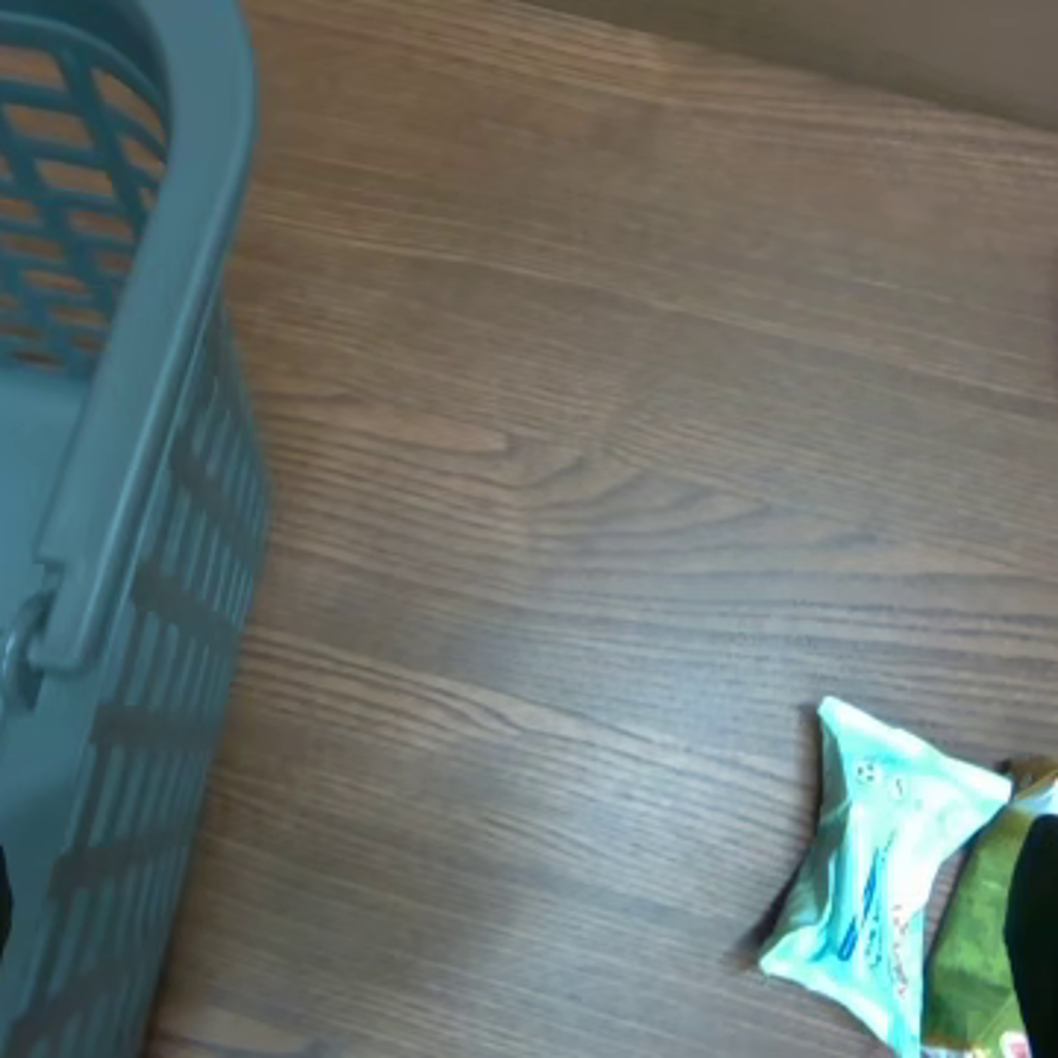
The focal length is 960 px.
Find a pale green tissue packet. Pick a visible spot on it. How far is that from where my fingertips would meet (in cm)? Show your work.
Where the fingertips would meet: pixel (483, 871), depth ≈ 9.5 cm
Pale green tissue packet: pixel (909, 797), depth ≈ 40.5 cm
Forward = object depth − fingertip depth = 40.5 − 9.5 = 31.0 cm
Right of the fingertips ≈ 17.9 cm
Down from the fingertips ≈ 7.9 cm
Distance = √(forward² + right² + down²) = √(31.0² + 17.9² + 7.9²) = 36.7 cm
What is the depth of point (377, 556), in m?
0.458
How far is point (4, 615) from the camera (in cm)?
42.3
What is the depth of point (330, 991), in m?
0.411
